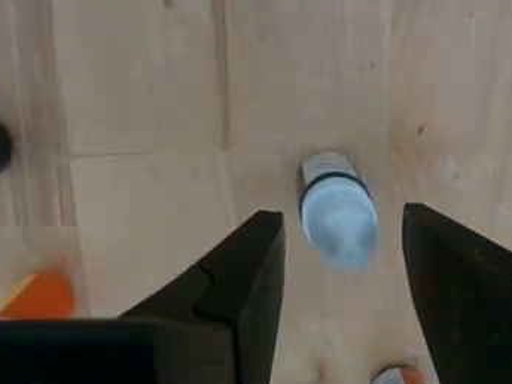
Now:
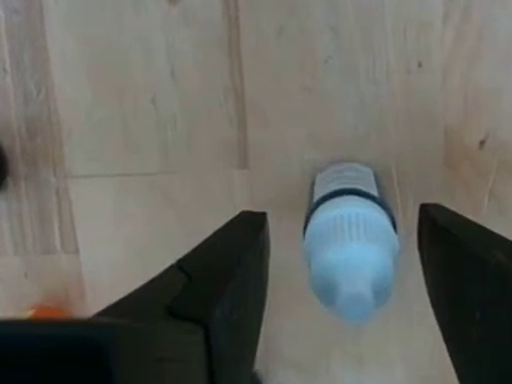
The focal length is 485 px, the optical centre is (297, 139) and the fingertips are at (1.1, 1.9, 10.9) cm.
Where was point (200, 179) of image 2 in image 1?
[188, 159]
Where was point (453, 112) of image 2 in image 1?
[398, 104]
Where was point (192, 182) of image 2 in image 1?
[181, 161]
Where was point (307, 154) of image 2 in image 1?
[281, 138]
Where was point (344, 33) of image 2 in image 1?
[313, 39]
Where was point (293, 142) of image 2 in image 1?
[270, 128]
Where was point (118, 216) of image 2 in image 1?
[114, 191]
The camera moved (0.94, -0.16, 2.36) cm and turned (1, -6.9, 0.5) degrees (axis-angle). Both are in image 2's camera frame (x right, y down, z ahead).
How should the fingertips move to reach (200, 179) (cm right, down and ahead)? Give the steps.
Match in image 1: (188, 159)
Lens distortion: small
Without the rotation = (188, 159) rotated by (-1, 6.9, -0.5) degrees = (248, 168)
Disparity in x = 248 - 200 = 48 px
Pixels from centre = 248 - 297 = -49 px
Depth = (focal length * move right - pixels from centre * move ahead) / disparity = (485 * 0.94 - (-49) * 2.36) / 48 = (455.9 - (-115.64)) / 48 = 571.54 / 48 = 11.9 cm
Right of the camera = (x - centre x) * depth / focal length = (200 - 297) * 11.9 / 485 = -2.4 cm
Down from the camera = (y - centre y) * depth / focal length = (179 - 139) * 11.9 / 485 = 1.0 cm
From the fingertips = (right, down, depth) - fingertips = (-2.4, 1.0, 11.9) - (1.1, 1.9, 10.9) = (-3.5, -0.9, 1.0) cm
Between the fingers? maybe
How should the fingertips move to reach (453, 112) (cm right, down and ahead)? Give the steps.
Match in image 1: (398, 104)
Lens distortion: small
Without the rotation = (398, 104) rotated by (-1, 6.9, -0.5) degrees = (460, 110)
Disparity in x = 460 - 453 = 7 px, too small to triangulate
Depth ~ 11.1 cm
Right of the camera = (x - centre x) * depth / focal length = (453 - 297) * 11.1 / 485 = 3.6 cm
Down from the camera = (y - centre y) * depth / focal length = (112 - 139) * 11.1 / 485 = -0.6 cm
From the fingertips = (right, down, depth) - fingertips = (3.6, -0.6, 11.1) - (1.1, 1.9, 10.9) = (2.5, -2.5, 0.2) cm
Between the fingers? no
